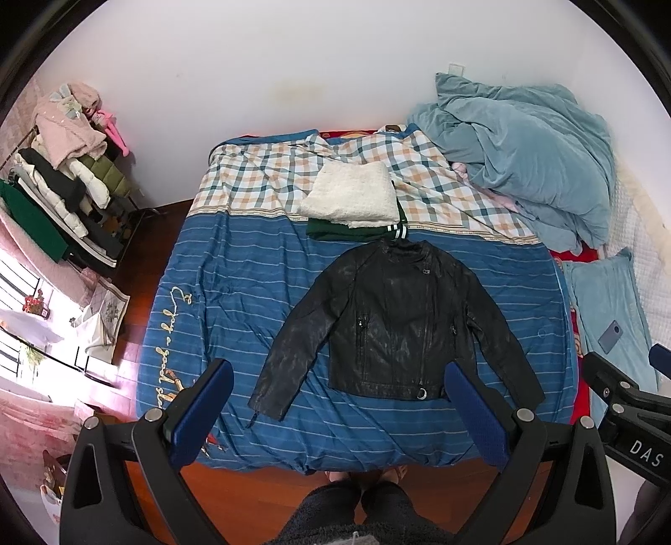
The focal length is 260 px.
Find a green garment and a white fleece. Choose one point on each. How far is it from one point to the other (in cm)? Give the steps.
Green garment: pixel (320, 229), depth: about 81.3 cm
White fleece: pixel (355, 195), depth: about 76.9 cm
Difference across the image: about 15.1 cm
Depth difference = 81.3 - 76.9 = 4.4 cm
Straight-line distance = sqrt(difference across the image^2 + depth difference^2) = sqrt(15.1^2 + 4.4^2) = 15.7 cm
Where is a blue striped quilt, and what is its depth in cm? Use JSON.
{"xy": [236, 275], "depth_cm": 79.1}
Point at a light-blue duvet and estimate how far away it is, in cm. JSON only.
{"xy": [527, 144], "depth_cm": 59.2}
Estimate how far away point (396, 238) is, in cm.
81.9
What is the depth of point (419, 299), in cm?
71.3
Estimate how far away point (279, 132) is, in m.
1.196
